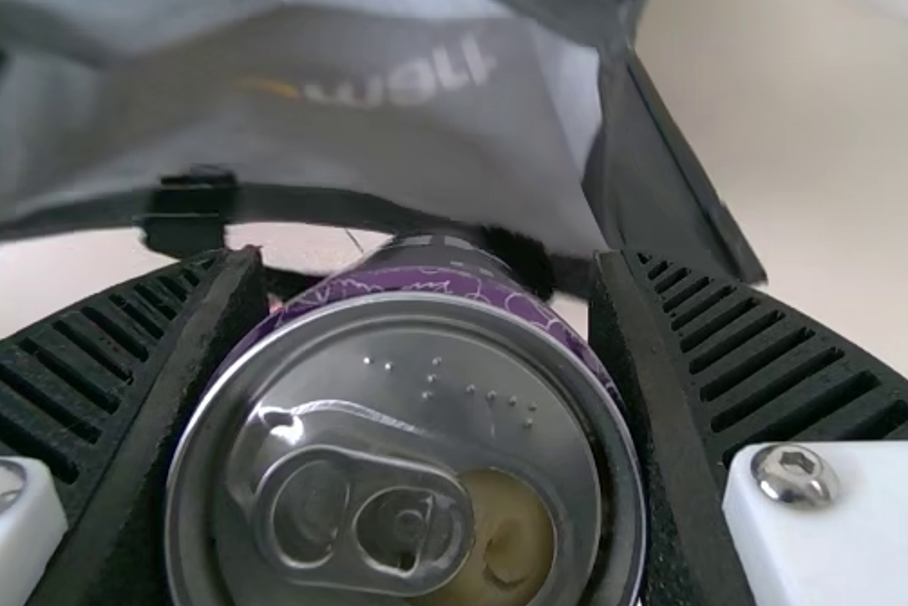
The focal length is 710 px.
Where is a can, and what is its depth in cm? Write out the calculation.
Position in the image: (404, 474)
Opposite edges: (181, 443), (630, 443)
Span in the image = 630 - 181 = 449 px
Physical span ≈ 5.0 cm
Distance = focal length * physical span / span in the image = 710 * 5.0 / 449 = 7.9 cm
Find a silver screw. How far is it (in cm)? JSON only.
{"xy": [791, 473], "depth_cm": 6.3}
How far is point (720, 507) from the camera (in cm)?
6.7
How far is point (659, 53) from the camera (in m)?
0.45
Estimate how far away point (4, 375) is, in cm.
8.2
